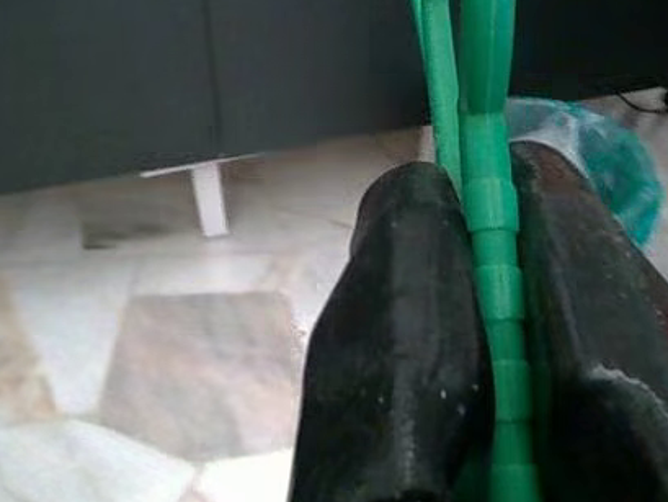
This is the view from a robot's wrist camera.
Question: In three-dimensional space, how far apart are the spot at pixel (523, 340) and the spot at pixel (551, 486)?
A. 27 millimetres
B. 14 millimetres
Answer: B

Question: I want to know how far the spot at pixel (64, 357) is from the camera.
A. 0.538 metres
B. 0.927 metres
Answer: B

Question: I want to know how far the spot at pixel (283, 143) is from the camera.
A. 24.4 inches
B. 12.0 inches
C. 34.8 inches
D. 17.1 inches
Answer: C

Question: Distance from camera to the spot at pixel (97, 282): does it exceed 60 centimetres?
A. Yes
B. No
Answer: A

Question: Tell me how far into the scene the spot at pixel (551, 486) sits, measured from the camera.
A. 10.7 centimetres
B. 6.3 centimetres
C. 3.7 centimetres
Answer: B

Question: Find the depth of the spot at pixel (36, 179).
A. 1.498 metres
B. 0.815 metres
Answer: B

